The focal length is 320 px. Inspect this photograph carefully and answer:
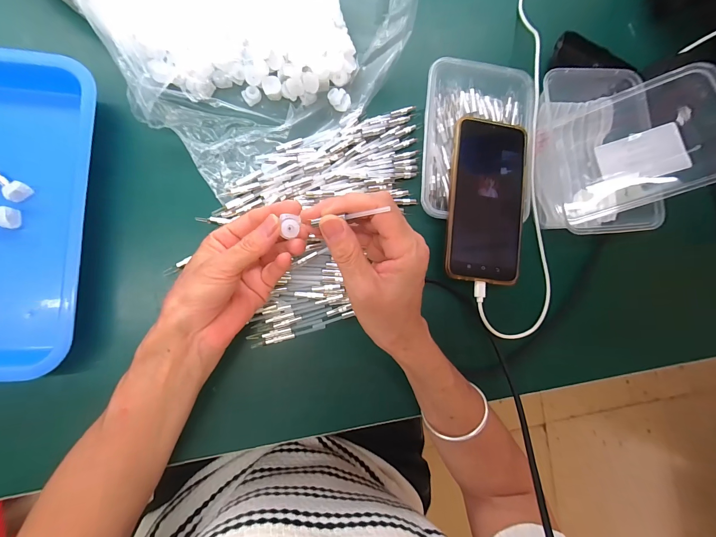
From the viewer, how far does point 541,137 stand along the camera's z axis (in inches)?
13.76

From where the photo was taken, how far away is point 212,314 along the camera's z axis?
0.241 meters

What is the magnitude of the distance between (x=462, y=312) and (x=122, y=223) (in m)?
0.372

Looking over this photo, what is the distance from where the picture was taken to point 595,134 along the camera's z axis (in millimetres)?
381

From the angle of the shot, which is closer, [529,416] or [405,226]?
[405,226]

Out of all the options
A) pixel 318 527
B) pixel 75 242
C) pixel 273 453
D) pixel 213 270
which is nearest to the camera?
pixel 213 270

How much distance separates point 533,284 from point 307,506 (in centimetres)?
32.6

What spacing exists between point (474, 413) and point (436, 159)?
25.2 centimetres

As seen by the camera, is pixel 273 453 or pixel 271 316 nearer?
pixel 271 316

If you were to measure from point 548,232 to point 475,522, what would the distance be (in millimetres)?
313

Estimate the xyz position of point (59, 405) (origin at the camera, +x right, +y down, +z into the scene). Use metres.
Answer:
(-0.280, 0.129, 0.302)

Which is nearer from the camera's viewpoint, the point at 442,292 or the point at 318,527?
the point at 318,527

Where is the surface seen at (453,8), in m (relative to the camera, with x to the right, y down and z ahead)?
(0.124, -0.339, 0.417)

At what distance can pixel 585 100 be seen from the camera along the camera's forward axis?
0.371 meters

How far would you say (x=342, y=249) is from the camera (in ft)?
0.705

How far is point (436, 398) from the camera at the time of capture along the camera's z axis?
0.279 meters

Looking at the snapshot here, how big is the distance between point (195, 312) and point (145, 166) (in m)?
0.211

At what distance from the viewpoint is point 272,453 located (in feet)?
1.214

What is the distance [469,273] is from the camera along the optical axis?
1.033 feet

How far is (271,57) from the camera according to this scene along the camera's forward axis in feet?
1.087

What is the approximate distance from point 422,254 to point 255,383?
22.6 cm

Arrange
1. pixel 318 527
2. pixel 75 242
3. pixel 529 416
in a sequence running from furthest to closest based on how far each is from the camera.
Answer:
pixel 529 416 > pixel 75 242 > pixel 318 527

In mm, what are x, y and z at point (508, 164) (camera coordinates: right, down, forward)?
(155, -107, 330)
